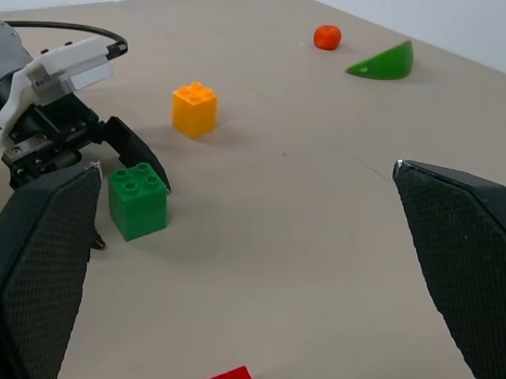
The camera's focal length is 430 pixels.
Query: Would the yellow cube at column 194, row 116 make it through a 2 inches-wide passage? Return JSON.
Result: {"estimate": true}
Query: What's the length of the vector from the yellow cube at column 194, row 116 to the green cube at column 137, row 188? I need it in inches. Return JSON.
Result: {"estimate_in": 4.9}
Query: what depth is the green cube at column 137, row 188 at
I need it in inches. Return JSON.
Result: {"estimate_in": 10.8}
